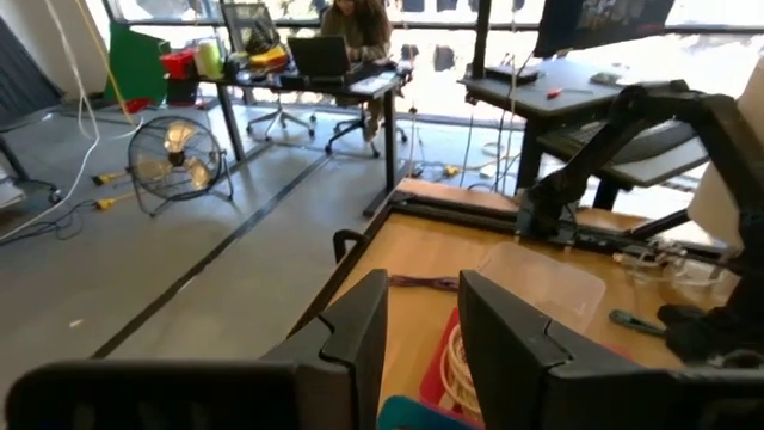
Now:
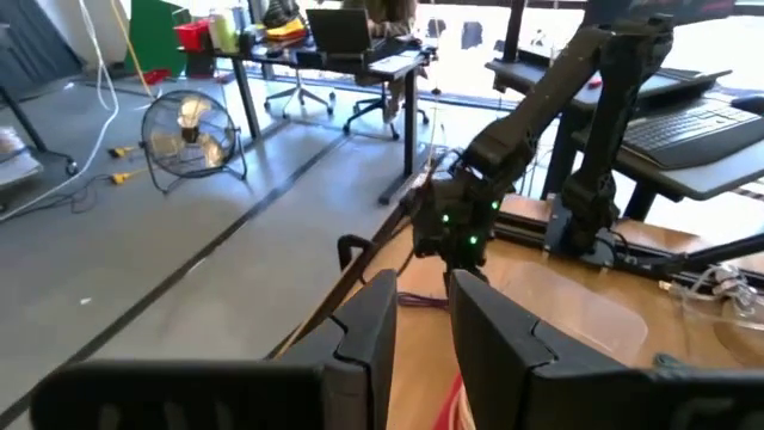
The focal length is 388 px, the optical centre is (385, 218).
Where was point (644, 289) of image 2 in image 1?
[601, 262]
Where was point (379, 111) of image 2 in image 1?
[359, 131]
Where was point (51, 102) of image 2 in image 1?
[31, 133]
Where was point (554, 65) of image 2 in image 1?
moved
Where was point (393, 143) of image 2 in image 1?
[374, 161]
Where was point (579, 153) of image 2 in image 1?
[545, 153]
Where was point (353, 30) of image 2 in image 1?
[333, 55]
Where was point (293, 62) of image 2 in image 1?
[276, 86]
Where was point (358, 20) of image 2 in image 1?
[337, 46]
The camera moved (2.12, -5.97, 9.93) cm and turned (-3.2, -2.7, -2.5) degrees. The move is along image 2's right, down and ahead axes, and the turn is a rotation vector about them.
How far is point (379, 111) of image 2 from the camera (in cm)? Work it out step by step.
Same point in image 1: (359, 131)
Lens distortion: small
Without the rotation = (359, 131) rotated by (3.2, 2.7, 2.5) degrees = (381, 107)
Parallax in y = 107 − 111 = -4 px, too small to triangulate
Depth by eye ≈ 345.7 cm
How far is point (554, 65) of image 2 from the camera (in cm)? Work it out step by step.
Same point in image 1: it moved, so can't triangulate
Depth by eye ≈ 51.3 cm
